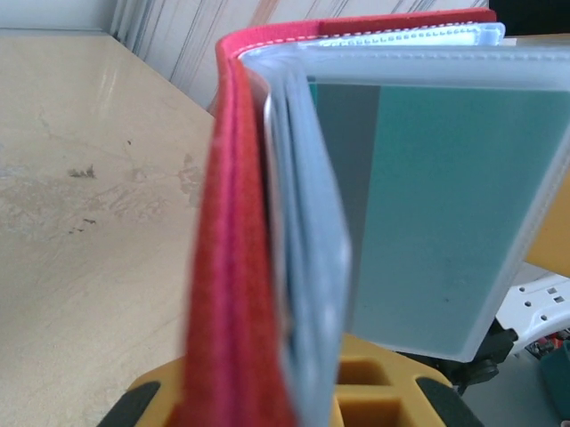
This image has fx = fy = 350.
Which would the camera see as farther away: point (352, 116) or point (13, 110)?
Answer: point (13, 110)
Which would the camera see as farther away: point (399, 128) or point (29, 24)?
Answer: point (29, 24)
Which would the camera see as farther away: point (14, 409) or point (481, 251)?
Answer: point (14, 409)
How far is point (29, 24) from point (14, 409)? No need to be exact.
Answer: 0.67 m
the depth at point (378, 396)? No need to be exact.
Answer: 0.06 m
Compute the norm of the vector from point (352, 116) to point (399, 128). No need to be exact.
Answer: 0.01 m
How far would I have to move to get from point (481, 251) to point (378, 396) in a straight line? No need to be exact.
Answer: 0.05 m
